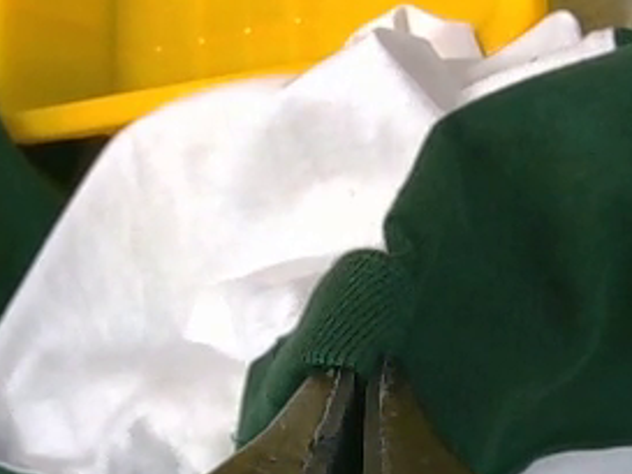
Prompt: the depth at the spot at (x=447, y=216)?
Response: 17.4 centimetres

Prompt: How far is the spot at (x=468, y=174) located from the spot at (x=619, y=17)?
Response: 16.7 centimetres

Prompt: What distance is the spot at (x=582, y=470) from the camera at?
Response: 21.0 centimetres

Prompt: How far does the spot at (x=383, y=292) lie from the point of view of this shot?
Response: 14.6 centimetres

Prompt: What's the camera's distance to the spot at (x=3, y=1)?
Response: 40.4 centimetres

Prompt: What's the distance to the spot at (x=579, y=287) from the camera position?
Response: 18.2 centimetres

